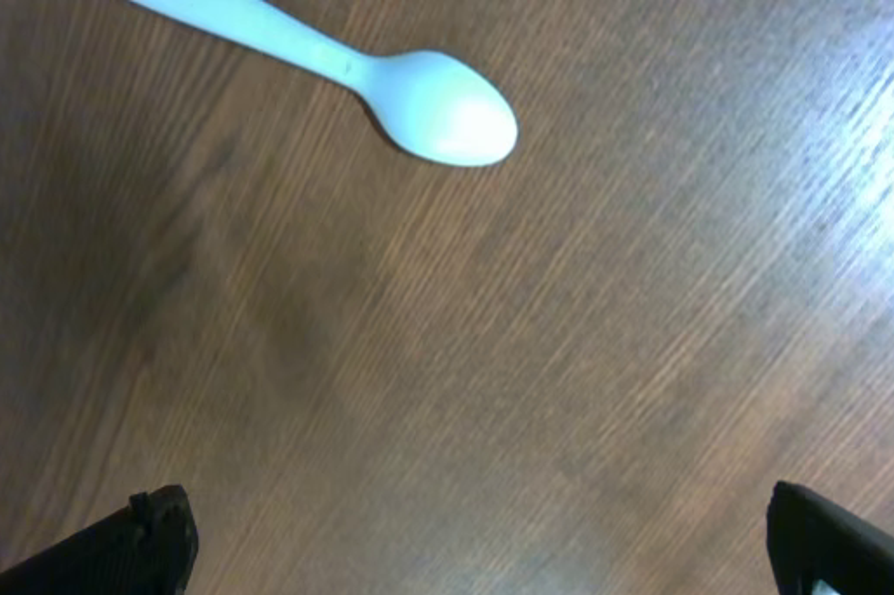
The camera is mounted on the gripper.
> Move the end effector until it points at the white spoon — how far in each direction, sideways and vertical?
left by 0 in; up by 2 in
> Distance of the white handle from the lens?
roughly 8 in
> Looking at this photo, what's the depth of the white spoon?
roughly 7 in
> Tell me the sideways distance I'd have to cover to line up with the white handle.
left by 3 in
